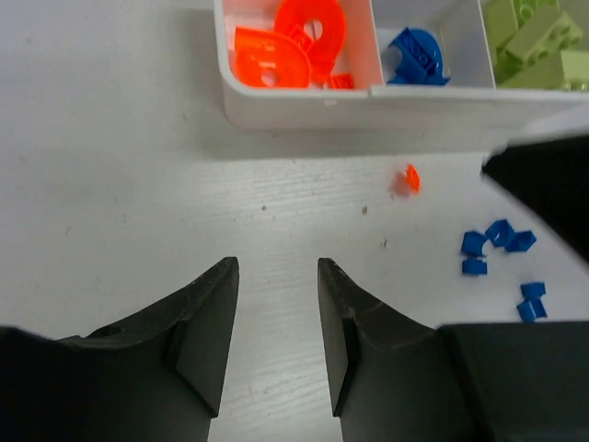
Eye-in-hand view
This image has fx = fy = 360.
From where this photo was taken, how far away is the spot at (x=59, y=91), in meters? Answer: The spot at (x=59, y=91) sits about 0.200 m away.
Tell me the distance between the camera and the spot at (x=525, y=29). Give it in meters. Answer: Approximately 0.240 m.
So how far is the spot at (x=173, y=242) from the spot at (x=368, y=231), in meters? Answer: 0.126 m or so.
